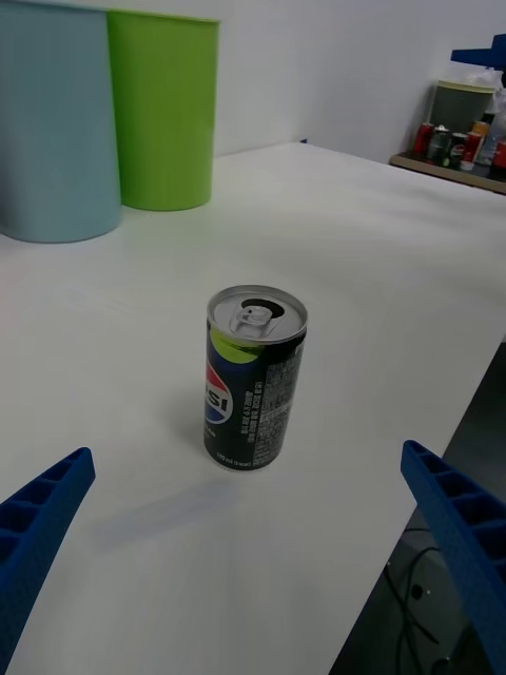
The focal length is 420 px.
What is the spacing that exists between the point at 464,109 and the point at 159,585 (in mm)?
1766

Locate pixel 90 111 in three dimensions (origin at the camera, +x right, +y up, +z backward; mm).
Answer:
(-168, 237, -427)

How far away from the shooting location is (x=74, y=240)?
0.485 meters

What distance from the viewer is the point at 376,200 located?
0.694 m

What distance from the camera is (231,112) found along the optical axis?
31.81 inches

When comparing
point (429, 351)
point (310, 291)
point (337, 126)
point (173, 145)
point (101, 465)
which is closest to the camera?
point (101, 465)

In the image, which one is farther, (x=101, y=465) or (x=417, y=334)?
(x=417, y=334)

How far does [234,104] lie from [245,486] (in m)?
0.781

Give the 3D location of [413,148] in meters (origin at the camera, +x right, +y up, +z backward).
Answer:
(0.615, 0.726, -1.559)

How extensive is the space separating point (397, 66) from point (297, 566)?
1419mm

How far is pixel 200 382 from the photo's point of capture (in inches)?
12.34

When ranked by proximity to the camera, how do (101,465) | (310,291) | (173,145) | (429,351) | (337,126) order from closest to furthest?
(101,465), (429,351), (310,291), (173,145), (337,126)

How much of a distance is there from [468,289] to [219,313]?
1.211 feet

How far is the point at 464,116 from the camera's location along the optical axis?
4.826 feet

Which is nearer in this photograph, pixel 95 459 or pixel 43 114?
pixel 95 459

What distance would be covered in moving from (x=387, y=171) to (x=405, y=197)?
0.560 feet

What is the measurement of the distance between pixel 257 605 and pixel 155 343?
213 mm

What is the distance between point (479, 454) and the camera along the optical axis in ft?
3.878

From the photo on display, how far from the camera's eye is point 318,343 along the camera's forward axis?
365 millimetres

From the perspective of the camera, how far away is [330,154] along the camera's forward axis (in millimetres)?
935

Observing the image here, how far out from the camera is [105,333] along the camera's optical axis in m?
0.352

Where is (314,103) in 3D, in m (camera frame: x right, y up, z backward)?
(0.152, 0.569, -0.992)

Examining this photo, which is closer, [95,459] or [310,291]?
[95,459]
